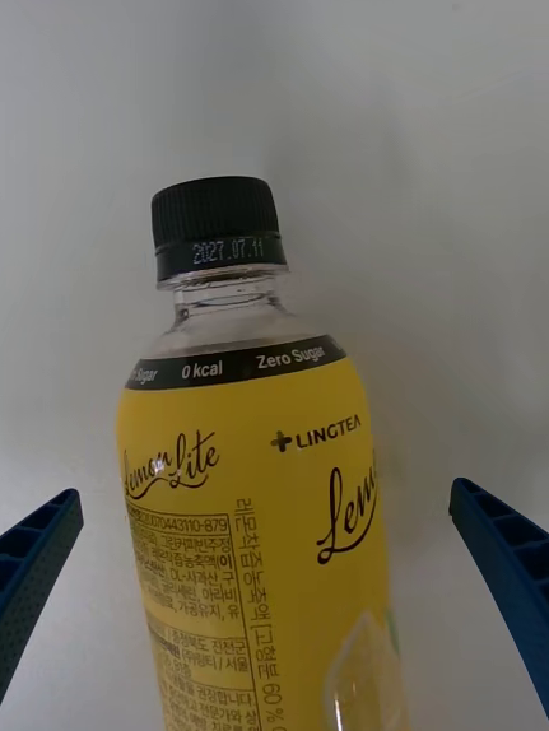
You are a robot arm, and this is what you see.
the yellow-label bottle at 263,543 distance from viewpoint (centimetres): 10
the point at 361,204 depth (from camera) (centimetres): 15
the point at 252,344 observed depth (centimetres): 11
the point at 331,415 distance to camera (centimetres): 10
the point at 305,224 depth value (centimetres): 15
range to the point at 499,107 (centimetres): 14
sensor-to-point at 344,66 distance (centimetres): 14
